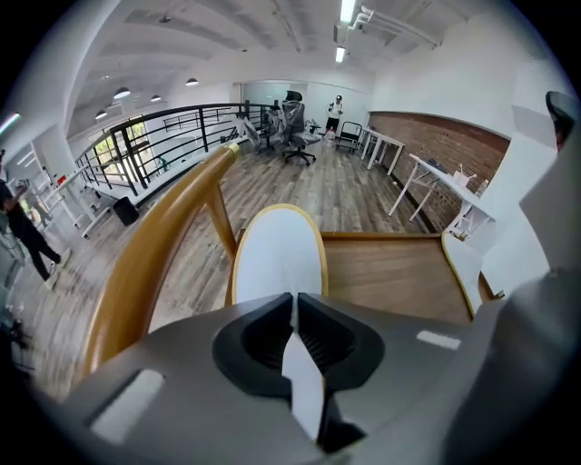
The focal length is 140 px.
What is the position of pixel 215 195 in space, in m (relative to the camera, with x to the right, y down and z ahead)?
(-0.080, -0.034, 0.131)

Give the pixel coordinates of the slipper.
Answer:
(278,254)

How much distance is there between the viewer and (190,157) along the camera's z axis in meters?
2.082

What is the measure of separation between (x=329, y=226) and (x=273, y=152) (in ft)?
7.386

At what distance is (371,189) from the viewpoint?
1942 millimetres

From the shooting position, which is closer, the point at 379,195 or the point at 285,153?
the point at 379,195

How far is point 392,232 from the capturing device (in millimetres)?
1292

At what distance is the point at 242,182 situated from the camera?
166.4 cm

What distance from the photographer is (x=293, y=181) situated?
1.805 metres

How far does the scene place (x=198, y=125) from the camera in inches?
79.12

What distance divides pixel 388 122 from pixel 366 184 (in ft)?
8.286

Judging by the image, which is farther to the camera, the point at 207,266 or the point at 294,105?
the point at 294,105

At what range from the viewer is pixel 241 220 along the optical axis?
1.192 metres

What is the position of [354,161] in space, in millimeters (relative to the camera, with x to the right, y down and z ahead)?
(1484, -1596, 2915)

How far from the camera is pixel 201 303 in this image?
0.686 metres

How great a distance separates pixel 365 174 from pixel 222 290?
2834 mm

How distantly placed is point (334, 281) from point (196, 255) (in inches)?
41.37
